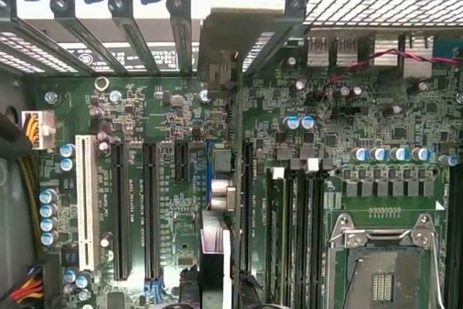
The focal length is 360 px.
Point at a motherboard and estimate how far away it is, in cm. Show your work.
Location: (345, 167)
Edges: (41, 197), (446, 209)
Apparent span = sqrt((446 - 41)**2 + (209 - 197)**2) = 405 px
Physical span ~ 27.0 cm
Distance from the camera = focal length * physical span / apparent span = 360 * 27.0 / 405 = 24.0 cm
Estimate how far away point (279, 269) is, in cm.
24.2
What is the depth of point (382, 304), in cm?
24.5
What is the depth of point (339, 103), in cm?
23.5
